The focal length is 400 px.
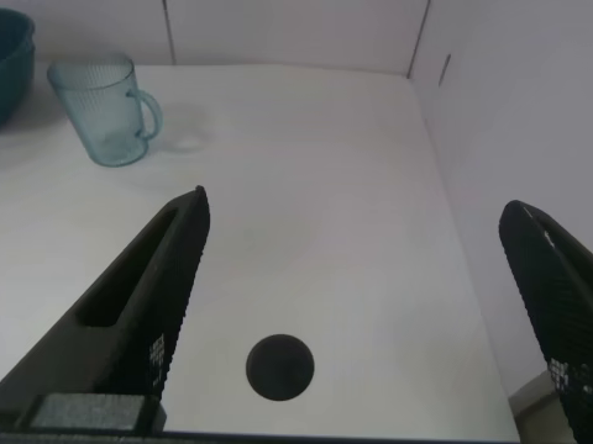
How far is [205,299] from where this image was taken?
1.272 ft

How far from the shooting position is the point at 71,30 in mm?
632

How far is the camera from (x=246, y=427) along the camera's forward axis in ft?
1.038

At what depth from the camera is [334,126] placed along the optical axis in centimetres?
57.8

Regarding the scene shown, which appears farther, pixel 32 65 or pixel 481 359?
pixel 32 65

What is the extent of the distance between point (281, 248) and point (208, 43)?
40.4 centimetres

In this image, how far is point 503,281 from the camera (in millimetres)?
363

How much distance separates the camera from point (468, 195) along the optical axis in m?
0.444

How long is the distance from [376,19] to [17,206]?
551mm

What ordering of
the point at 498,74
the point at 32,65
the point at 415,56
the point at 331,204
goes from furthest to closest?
the point at 415,56
the point at 32,65
the point at 331,204
the point at 498,74

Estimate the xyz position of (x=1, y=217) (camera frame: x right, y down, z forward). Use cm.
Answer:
(-30.9, -0.4, 43.7)

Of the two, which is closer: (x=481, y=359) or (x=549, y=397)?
(x=549, y=397)

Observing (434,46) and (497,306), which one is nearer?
(497,306)

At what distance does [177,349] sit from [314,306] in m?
0.129

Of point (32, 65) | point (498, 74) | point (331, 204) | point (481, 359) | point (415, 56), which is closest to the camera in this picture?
point (481, 359)

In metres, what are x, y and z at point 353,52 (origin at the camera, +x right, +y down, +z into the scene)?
(0.096, -0.282, 0.664)

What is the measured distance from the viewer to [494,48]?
0.409m

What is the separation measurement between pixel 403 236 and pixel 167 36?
48.5 centimetres

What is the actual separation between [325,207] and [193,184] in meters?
0.160

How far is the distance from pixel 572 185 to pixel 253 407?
0.303m

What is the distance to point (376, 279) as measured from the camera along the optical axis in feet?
1.354

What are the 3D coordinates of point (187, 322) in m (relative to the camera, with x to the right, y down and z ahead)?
(-0.099, 0.092, 0.371)

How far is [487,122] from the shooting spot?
0.416 meters
